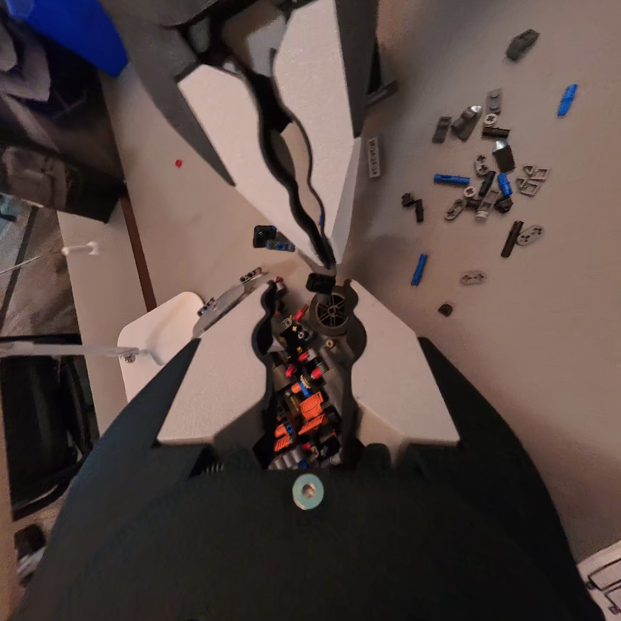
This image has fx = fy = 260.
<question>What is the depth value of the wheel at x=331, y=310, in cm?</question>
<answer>21.8</answer>
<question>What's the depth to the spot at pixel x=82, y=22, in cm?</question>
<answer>31.0</answer>
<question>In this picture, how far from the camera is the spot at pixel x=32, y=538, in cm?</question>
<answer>186.0</answer>
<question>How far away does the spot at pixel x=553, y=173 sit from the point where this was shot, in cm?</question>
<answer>16.9</answer>
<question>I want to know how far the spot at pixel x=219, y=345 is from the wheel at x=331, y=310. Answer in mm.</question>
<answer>137</answer>
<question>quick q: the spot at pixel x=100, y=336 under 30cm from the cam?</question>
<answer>no</answer>
